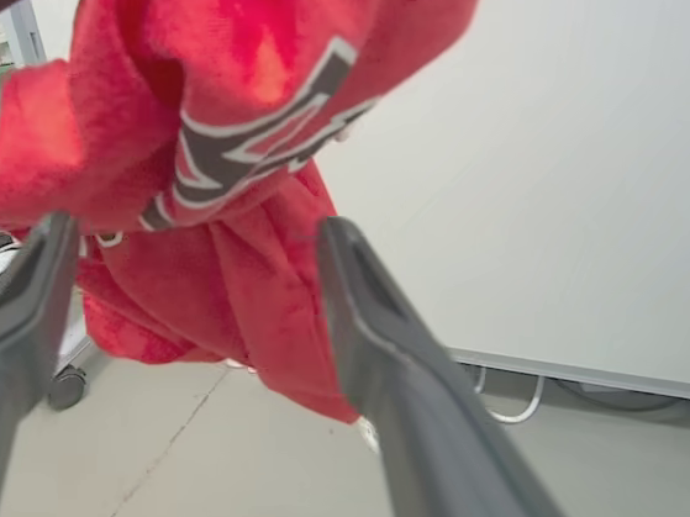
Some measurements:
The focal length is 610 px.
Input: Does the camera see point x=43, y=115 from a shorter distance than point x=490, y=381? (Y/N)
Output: Y.
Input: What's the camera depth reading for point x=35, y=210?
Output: 9.3 centimeters.
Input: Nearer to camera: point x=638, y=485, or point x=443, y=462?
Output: Point x=443, y=462.
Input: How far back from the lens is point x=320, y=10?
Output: 7.5 centimeters.
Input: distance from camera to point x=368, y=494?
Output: 71.8 centimeters.
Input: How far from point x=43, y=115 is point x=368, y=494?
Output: 69.2 centimeters.
